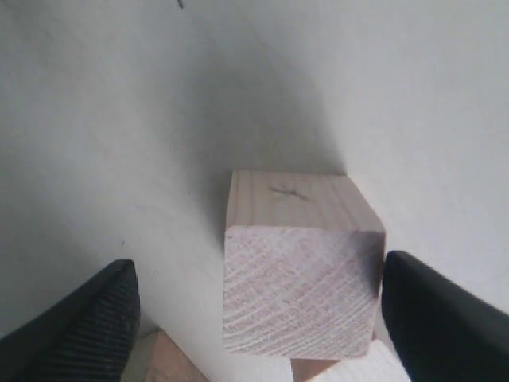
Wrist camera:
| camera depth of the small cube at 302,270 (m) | 0.121 |
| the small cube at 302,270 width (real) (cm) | 4.9 |
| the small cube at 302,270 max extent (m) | 0.069 |
